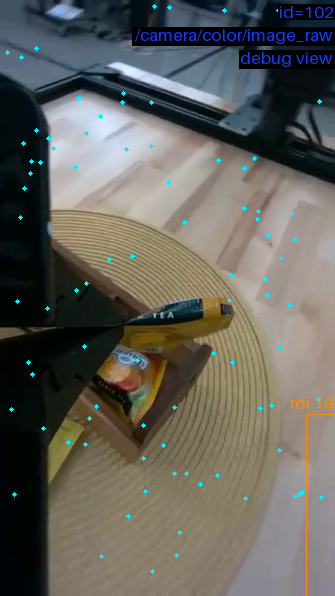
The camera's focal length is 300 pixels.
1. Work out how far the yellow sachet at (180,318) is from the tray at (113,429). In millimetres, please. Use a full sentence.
The estimated distance from the tray at (113,429) to the yellow sachet at (180,318) is 101 mm.
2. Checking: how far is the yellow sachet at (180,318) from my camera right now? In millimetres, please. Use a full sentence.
The yellow sachet at (180,318) appears at a camera distance of 107 mm.
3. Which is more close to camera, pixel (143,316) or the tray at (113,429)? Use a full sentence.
Looking at pixel (143,316) and the tray at (113,429), the camera sits closer to pixel (143,316).
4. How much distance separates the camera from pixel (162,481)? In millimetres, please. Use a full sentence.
Pixel (162,481) sits 203 mm from the camera.
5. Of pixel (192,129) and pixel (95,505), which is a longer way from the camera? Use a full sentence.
Comparing pixel (192,129) with pixel (95,505), the object at greater depth is pixel (192,129).
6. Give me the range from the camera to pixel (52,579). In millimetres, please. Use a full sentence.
The distance between the camera and pixel (52,579) comes out to 167 mm.
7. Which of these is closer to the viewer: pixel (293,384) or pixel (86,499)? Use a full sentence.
Weighing pixel (293,384) against pixel (86,499) for camera distance, the nearer is pixel (86,499).
